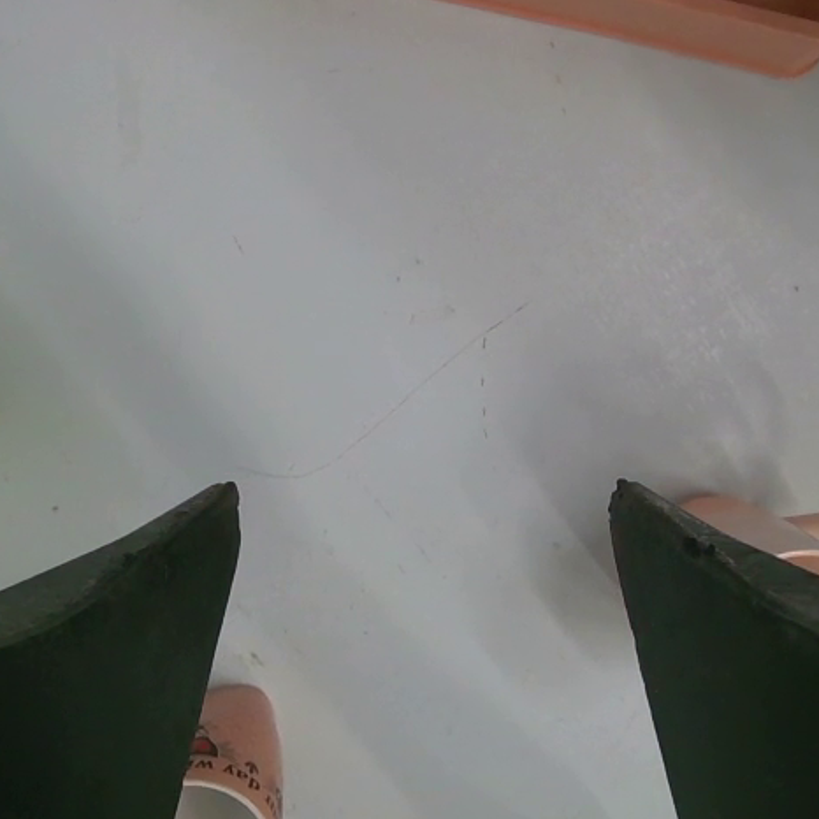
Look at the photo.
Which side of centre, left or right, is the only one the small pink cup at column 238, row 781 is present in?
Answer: left
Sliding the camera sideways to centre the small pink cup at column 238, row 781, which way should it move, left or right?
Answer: left
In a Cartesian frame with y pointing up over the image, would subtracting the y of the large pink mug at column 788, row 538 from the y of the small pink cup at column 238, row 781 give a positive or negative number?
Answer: negative
